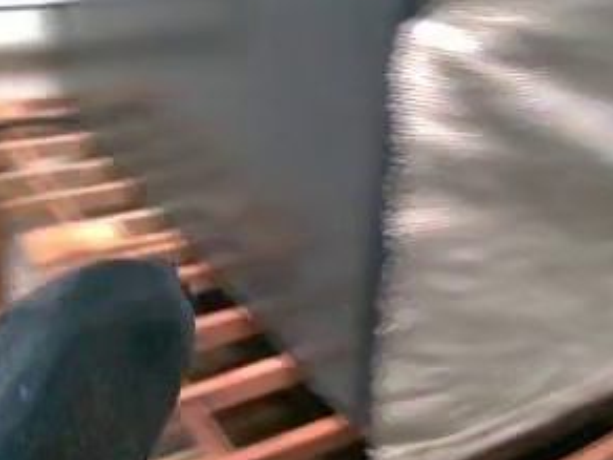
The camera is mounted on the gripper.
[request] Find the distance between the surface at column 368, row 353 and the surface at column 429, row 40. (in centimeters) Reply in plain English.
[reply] Straight-line distance, the surface at column 368, row 353 to the surface at column 429, row 40: 12.4 cm.
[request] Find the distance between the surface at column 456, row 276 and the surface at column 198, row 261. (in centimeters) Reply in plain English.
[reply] Straight-line distance, the surface at column 456, row 276 to the surface at column 198, row 261: 22.3 cm.
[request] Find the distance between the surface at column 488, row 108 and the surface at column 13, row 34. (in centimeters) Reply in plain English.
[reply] Straight-line distance, the surface at column 488, row 108 to the surface at column 13, row 34: 49.0 cm.
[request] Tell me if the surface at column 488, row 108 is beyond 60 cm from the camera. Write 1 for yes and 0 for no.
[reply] 0
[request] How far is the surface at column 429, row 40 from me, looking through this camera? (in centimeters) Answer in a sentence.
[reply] The distance between the lens and the surface at column 429, row 40 is 25.8 cm.
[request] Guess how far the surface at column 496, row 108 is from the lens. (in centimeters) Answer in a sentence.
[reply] The depth of the surface at column 496, row 108 is 27.0 cm.
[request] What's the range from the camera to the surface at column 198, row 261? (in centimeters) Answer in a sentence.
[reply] The depth of the surface at column 198, row 261 is 49.1 cm.
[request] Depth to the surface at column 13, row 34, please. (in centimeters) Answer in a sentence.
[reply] From the lens, the surface at column 13, row 34 is about 65.9 cm away.
